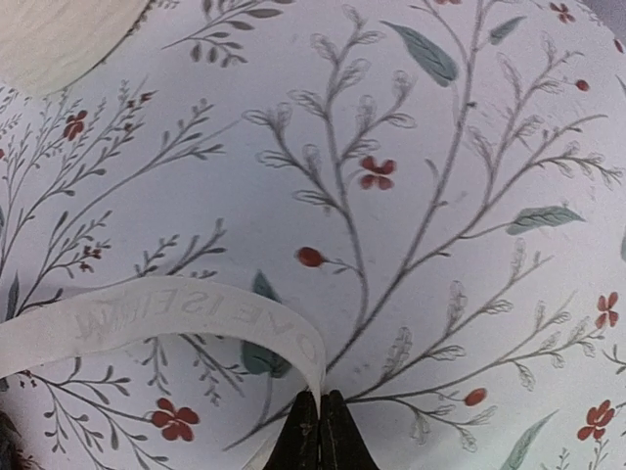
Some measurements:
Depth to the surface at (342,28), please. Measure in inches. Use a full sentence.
The camera is separated from the surface at (342,28) by 4 inches.
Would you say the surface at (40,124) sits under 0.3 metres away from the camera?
yes
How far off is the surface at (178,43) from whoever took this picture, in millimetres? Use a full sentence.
From the lens, the surface at (178,43) is about 113 millimetres away.
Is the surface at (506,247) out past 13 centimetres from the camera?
no
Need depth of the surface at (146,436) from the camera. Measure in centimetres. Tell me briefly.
The surface at (146,436) is at a depth of 10 centimetres.
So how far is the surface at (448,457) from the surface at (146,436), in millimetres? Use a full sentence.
The direct distance between the surface at (448,457) and the surface at (146,436) works out to 108 millimetres.
